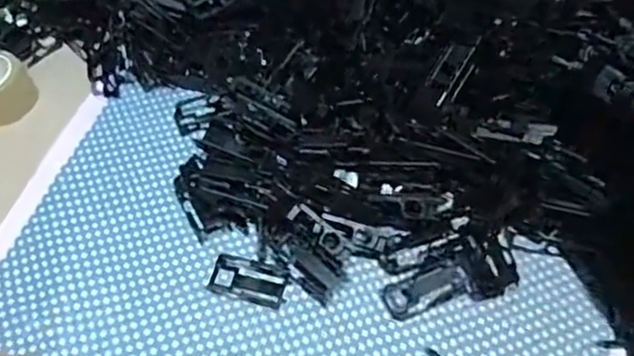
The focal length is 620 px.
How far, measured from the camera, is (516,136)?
1.067 feet

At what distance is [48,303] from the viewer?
0.306m

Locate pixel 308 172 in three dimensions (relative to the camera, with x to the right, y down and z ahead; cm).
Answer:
(-0.5, -0.3, 32.9)

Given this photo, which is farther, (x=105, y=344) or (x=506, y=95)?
(x=506, y=95)

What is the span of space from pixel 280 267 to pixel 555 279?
0.464ft

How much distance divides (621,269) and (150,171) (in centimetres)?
25.7

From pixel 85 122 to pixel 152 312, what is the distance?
13.2 cm

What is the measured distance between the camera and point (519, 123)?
326mm

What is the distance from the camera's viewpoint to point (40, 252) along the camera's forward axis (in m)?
0.321

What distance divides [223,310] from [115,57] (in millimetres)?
182

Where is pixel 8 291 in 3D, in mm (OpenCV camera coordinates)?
(-155, 57, 310)

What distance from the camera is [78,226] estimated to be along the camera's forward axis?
329 mm

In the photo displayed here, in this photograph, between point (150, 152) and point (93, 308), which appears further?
point (150, 152)

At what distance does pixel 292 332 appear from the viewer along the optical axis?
299mm

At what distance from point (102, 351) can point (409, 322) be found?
0.149m

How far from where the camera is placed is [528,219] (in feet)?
1.053

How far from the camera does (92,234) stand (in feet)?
1.074

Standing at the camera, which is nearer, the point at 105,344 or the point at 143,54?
the point at 105,344

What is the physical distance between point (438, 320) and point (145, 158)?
0.612 ft

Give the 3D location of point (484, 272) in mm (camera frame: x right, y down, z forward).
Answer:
(85, 48, 314)

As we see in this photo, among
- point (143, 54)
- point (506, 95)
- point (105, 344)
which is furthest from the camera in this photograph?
point (143, 54)

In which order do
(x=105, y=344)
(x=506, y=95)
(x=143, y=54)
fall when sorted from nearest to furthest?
(x=105, y=344) → (x=506, y=95) → (x=143, y=54)

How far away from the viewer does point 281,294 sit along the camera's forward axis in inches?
12.24
